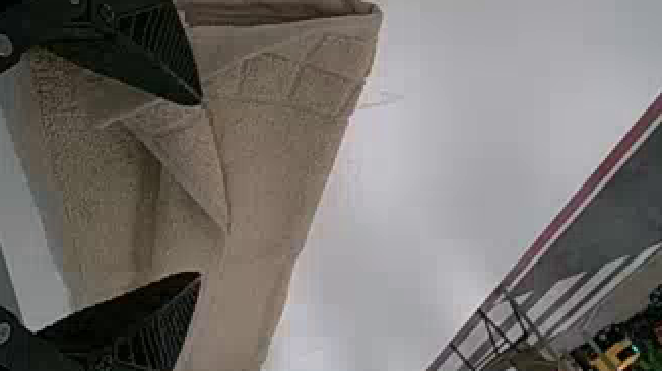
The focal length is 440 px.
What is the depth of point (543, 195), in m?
0.56
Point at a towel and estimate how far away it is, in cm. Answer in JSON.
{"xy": [175, 187], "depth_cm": 26.5}
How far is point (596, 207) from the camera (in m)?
3.44
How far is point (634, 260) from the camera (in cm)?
563.0
